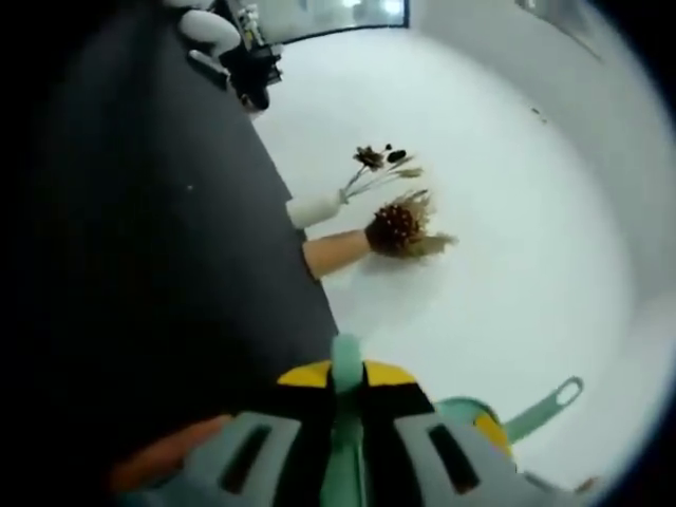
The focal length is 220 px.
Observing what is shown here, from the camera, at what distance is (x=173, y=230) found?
9.0 centimetres

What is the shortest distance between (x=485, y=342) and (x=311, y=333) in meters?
0.50

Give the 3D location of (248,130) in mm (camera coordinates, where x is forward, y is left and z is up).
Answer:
(320, 179, 224)

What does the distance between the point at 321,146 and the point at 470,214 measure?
585mm

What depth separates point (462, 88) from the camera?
2.831 feet

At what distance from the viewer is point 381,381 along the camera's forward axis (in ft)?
0.26

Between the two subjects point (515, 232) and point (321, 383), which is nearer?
point (321, 383)

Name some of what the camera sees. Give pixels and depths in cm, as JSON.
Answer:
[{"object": "thin green handle", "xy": [343, 365], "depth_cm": 9.1}]

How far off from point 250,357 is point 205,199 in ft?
0.38

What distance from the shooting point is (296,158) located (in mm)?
758

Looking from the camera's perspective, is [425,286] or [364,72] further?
[364,72]

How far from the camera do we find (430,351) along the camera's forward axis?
0.52 meters

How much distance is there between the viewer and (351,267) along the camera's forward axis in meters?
0.61

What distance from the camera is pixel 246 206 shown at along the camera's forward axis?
22.0cm

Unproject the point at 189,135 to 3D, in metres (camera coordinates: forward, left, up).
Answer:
(0.120, 0.124, 0.093)

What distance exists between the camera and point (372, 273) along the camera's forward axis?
0.60 metres

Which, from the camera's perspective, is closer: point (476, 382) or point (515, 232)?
point (476, 382)

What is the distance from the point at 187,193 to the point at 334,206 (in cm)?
39.9
